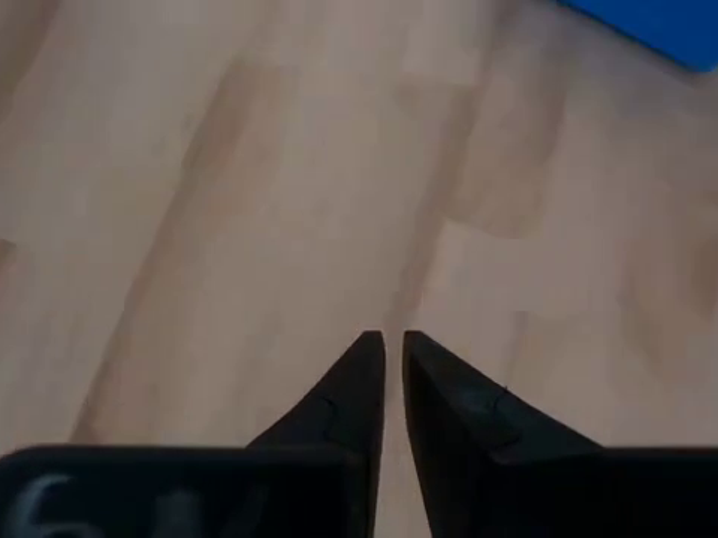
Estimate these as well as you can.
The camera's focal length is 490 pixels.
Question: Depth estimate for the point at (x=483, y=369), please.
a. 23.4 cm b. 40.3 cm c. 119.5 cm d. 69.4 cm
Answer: a. 23.4 cm

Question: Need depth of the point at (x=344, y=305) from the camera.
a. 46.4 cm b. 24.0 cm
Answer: b. 24.0 cm

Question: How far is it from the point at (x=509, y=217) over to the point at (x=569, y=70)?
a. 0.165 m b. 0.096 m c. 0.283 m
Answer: b. 0.096 m

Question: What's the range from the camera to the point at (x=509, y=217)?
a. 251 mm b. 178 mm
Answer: a. 251 mm

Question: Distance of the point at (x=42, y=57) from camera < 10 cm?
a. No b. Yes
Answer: a. No

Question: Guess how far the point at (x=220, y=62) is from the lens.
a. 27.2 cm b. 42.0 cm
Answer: a. 27.2 cm

